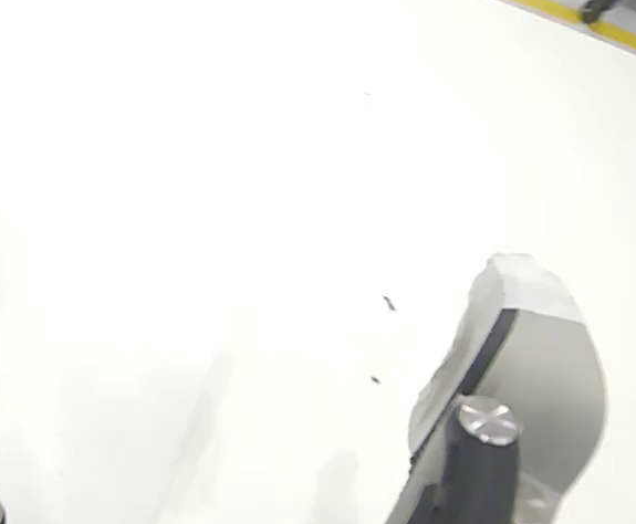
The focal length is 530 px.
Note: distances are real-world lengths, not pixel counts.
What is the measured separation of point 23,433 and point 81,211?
21.8cm

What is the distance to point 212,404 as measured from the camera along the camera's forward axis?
0.429 m

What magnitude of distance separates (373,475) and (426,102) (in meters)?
0.462

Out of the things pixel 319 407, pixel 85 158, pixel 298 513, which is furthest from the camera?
pixel 85 158

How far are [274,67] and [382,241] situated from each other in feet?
0.870

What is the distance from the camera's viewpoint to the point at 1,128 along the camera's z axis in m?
0.503

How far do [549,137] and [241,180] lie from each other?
1.316 ft

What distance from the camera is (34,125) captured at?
20.51 inches

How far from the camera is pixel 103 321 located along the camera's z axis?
0.431 metres

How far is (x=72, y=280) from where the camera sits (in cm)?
44.0

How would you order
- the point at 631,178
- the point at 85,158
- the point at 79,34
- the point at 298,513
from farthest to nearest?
the point at 631,178 > the point at 79,34 > the point at 85,158 > the point at 298,513

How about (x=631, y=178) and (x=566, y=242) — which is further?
(x=631, y=178)

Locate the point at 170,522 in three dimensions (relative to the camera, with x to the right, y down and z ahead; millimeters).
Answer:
(-102, 192, 372)

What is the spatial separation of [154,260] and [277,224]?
0.438 ft

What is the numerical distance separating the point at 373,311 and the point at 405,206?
0.137 m

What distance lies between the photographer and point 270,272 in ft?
1.689

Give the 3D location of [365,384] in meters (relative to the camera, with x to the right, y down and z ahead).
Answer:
(0.042, 0.104, 0.483)

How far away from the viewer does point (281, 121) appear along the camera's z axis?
0.617 metres

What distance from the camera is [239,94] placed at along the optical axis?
624mm

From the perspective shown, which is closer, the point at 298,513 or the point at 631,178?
the point at 298,513

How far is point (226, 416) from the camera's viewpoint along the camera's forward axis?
1.400 feet

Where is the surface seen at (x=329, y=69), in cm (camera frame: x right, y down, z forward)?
(1.7, -24.7, 68.8)

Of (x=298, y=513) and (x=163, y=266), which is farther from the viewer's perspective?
(x=163, y=266)
